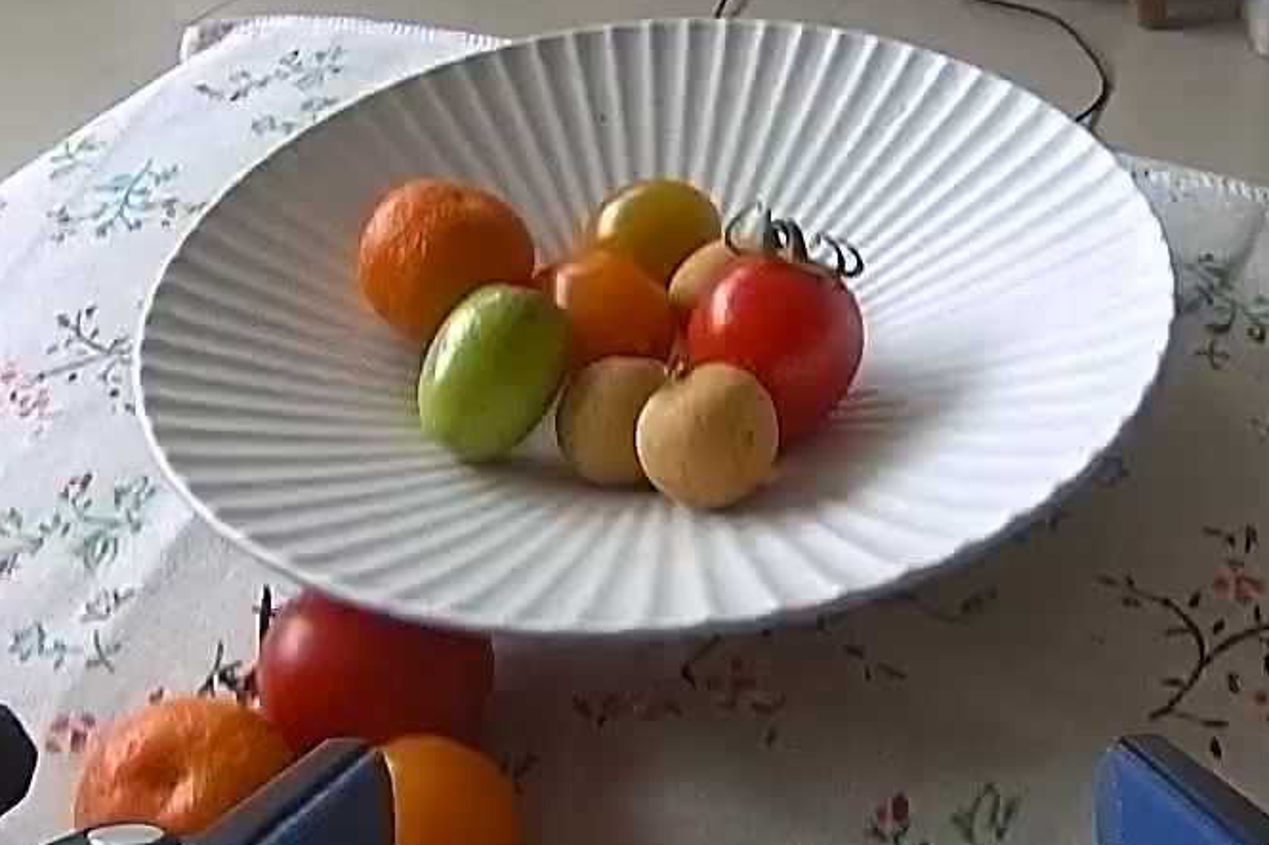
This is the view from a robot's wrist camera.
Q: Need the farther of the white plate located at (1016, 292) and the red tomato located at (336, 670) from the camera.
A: The white plate
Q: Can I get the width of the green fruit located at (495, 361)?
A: 2.6 cm
